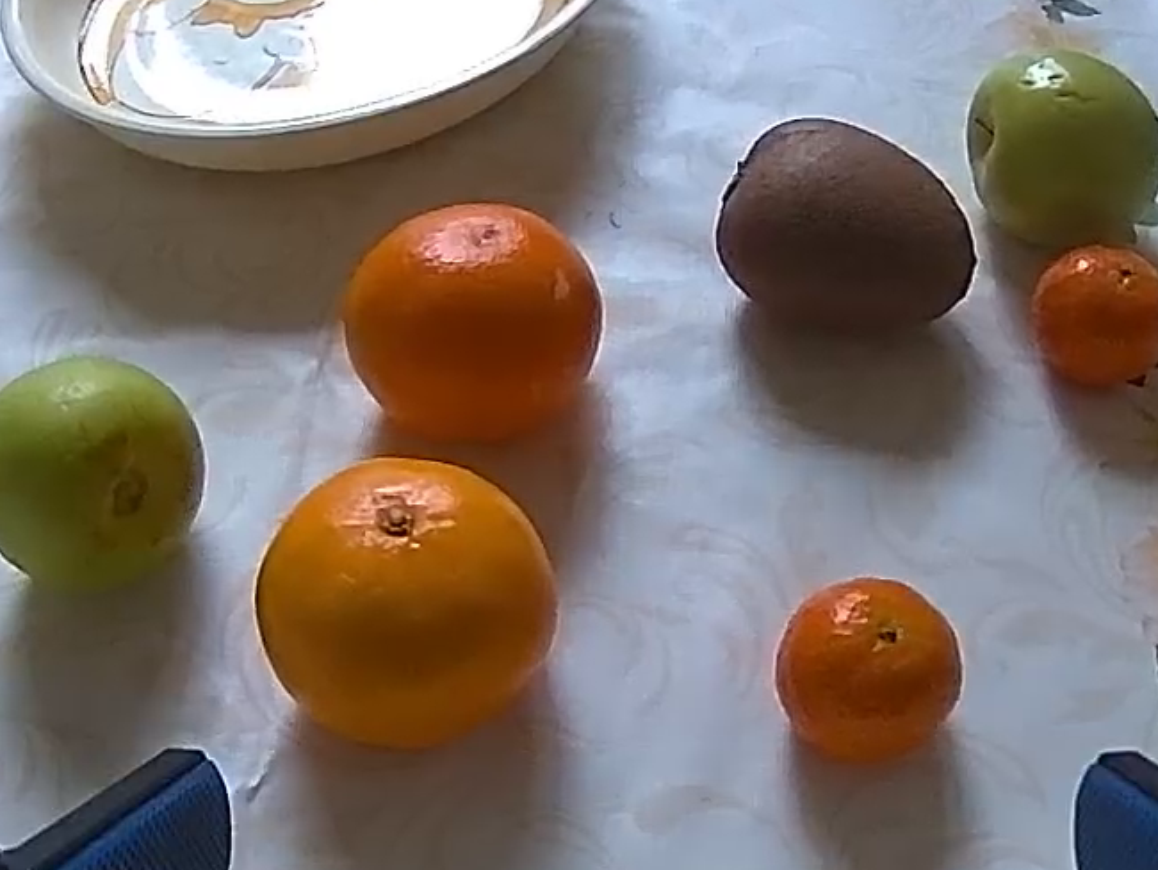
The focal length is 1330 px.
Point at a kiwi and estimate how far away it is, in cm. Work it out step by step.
Pixel: (836, 225)
Edge pixels: (719, 206), (972, 248)
Span in pixels = sqrt((972 - 719)^2 + (248 - 206)^2) = 256 px
Physical span ≈ 6.3 cm
Depth = focal length * physical span / span in pixels = 1330 * 6.3 / 256 = 32.7 cm
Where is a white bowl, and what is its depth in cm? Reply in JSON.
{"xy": [223, 72], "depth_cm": 38.1}
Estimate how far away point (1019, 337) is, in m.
0.333
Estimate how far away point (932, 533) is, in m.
0.299
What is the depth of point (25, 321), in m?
0.332
